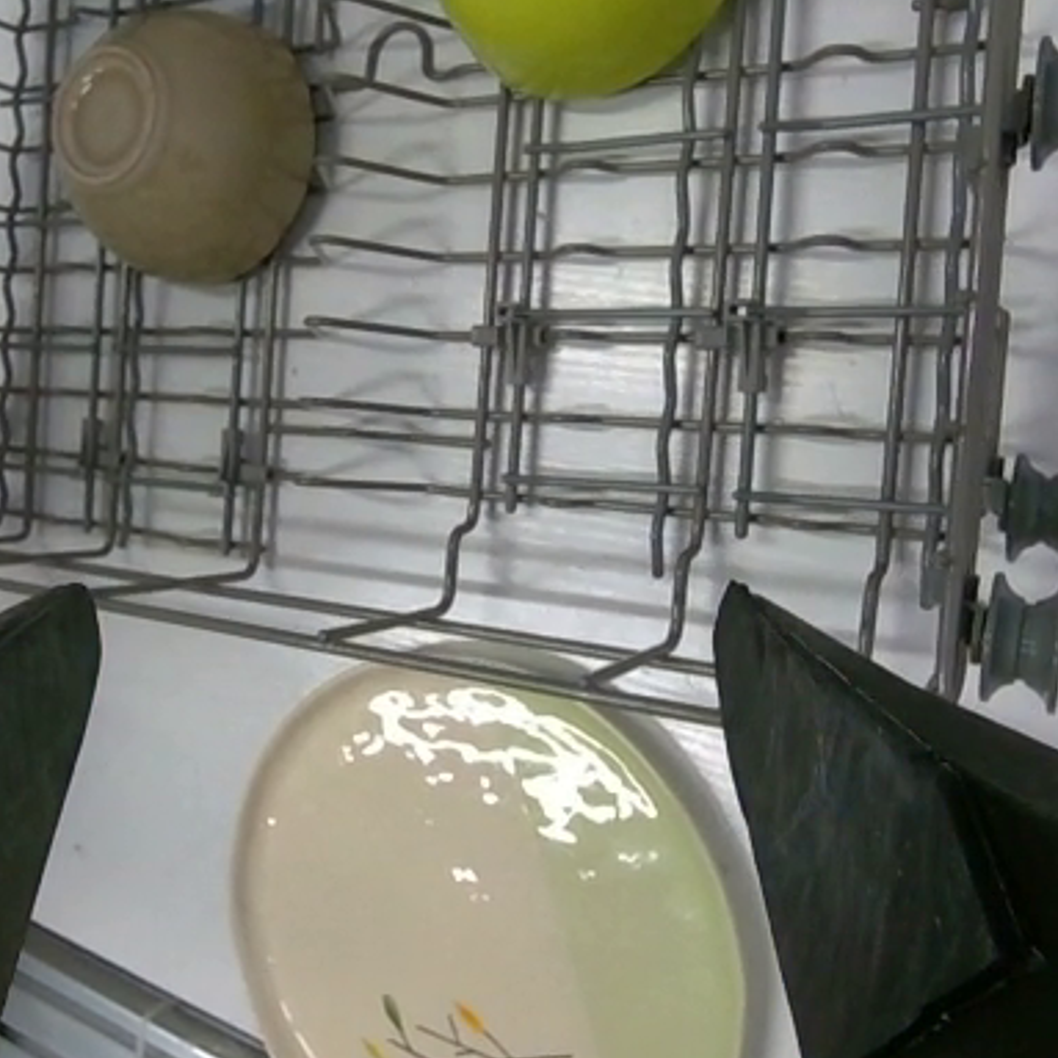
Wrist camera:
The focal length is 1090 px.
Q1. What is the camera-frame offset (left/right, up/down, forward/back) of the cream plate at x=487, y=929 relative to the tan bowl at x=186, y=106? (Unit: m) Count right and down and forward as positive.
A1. [0.110, 0.300, 0.001]

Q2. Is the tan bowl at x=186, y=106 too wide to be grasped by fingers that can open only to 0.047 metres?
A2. Yes.

